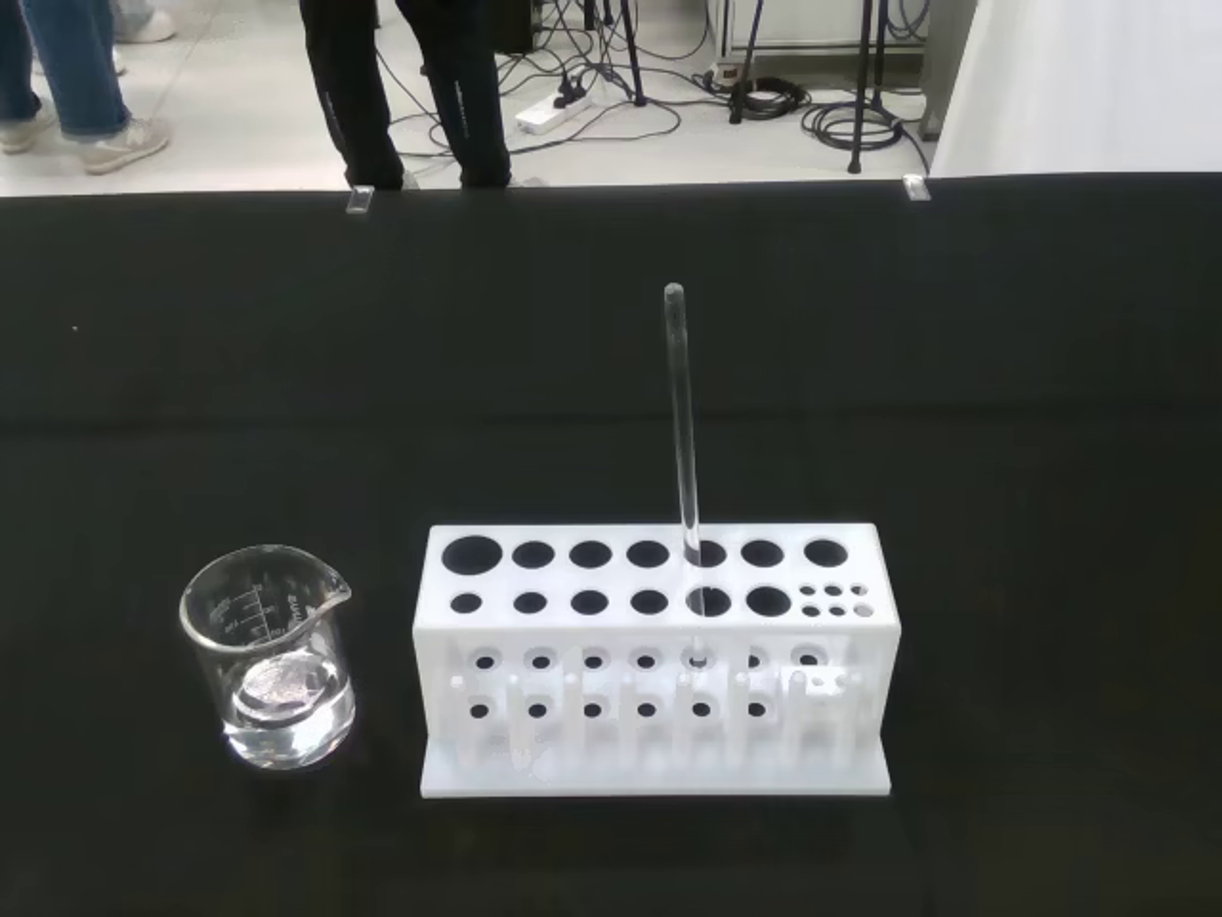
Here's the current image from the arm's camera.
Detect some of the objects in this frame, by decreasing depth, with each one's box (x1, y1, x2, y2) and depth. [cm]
white power strip: [516, 94, 590, 136]; 285.3 cm
glass beaker: [179, 546, 355, 770]; 59.5 cm
white test tube rack: [414, 523, 899, 797]; 55.6 cm
glass stirring rod: [664, 283, 706, 669]; 46.7 cm

